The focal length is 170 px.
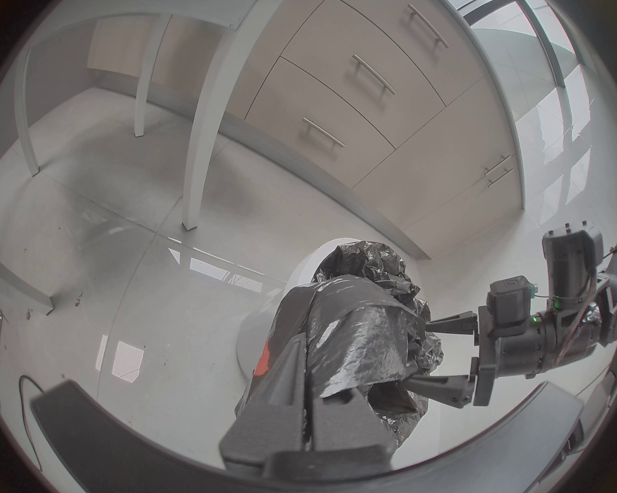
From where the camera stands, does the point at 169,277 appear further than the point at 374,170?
No

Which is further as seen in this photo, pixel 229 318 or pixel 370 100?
pixel 370 100

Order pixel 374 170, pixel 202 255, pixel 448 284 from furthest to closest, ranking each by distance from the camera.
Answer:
pixel 448 284 > pixel 374 170 > pixel 202 255

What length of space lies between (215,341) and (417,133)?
76.8 cm

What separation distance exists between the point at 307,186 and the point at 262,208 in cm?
27.5

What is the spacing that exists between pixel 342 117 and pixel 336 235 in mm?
400

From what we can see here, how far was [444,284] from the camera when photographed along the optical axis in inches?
34.28

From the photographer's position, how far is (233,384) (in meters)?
0.240

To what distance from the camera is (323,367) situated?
0.198 feet

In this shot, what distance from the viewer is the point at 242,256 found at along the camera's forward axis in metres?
0.382

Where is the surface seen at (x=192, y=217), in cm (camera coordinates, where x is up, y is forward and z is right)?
(5.9, 30.4, -23.1)

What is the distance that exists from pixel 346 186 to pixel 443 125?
43.4 centimetres

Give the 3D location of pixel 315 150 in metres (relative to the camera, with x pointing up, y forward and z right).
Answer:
(0.324, 0.538, 0.025)

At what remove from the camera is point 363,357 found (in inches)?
2.48

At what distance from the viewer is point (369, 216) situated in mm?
837

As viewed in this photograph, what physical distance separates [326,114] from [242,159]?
0.311 meters

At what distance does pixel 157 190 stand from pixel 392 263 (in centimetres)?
49.9

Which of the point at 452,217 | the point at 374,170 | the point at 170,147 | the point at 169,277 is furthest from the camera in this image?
the point at 452,217

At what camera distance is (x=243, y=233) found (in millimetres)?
411

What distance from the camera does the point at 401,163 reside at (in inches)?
21.22

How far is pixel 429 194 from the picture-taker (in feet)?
2.045

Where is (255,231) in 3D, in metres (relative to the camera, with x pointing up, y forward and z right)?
(0.039, 0.436, -0.136)

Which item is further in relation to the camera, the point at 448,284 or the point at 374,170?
the point at 448,284
